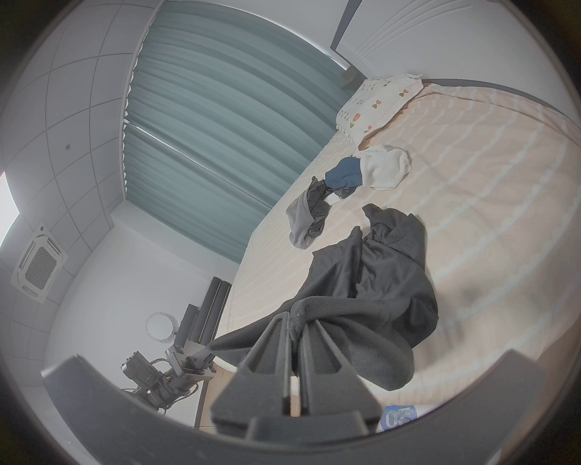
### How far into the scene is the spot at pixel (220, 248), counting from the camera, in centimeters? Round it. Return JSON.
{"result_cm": 282}

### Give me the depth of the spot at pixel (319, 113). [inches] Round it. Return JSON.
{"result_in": 49}

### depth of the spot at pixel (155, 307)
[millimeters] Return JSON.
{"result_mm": 2006}

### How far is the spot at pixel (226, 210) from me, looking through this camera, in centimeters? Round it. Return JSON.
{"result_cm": 217}

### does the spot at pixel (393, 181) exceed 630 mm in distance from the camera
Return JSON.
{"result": false}

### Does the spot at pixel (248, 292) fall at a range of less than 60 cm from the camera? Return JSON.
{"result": false}

